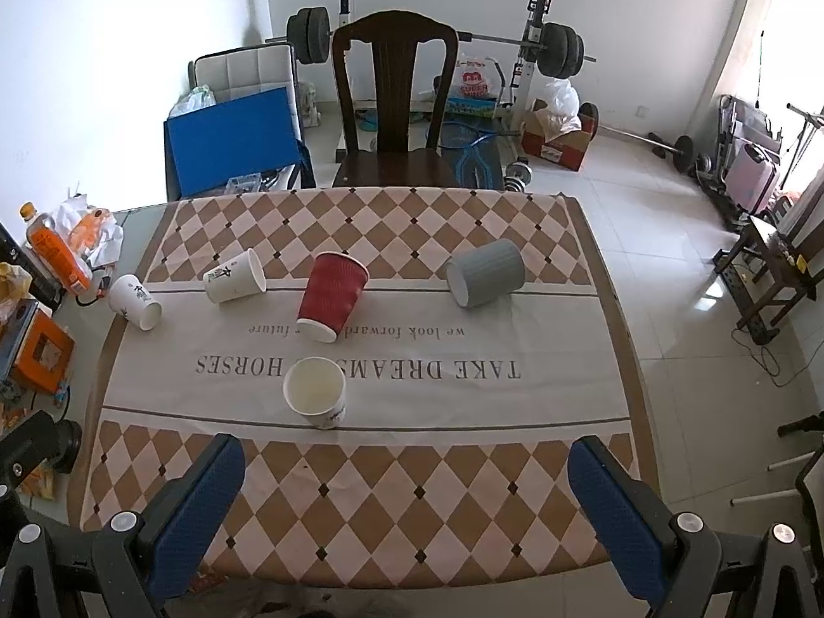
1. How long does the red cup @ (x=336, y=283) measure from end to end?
Estimated 0.128 metres.
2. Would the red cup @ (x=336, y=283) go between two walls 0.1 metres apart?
yes
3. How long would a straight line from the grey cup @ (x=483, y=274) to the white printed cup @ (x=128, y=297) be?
~0.577 metres
